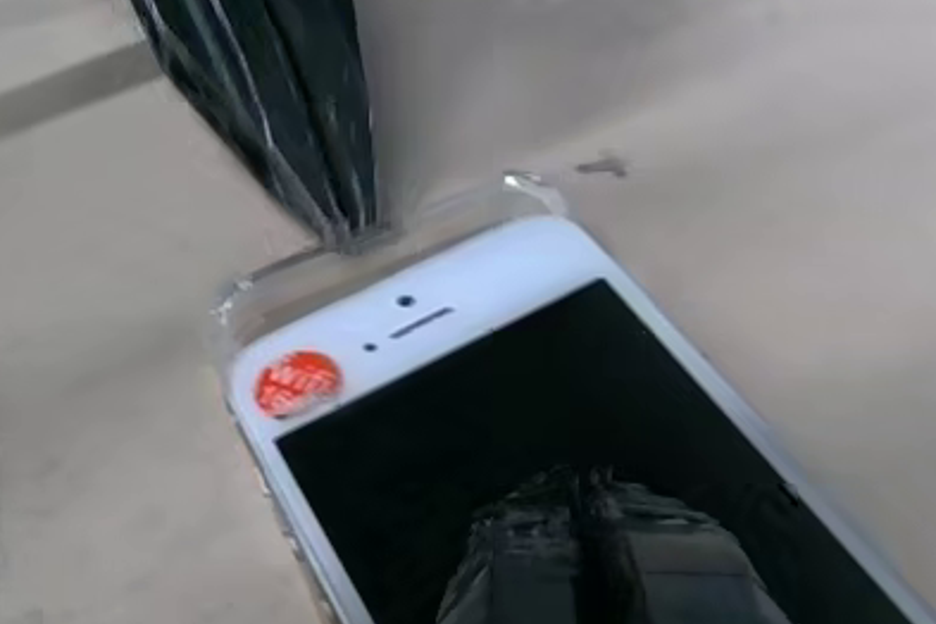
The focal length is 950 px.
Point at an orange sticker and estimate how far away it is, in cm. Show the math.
Pixel: (298, 379)
Endpoints: (256, 401), (335, 362)
Size in the image = sqrt((335 - 256)^2 + (401 - 362)^2) = 88 px
Physical size: about 1.3 cm
Depth = focal length * physical size / size in the image = 950 * 1.3 / 88 = 14.0 cm
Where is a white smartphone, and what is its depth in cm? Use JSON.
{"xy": [510, 356], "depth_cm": 13.6}
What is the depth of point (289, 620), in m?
0.124
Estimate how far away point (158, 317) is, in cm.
15.3
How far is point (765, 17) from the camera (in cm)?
18.2
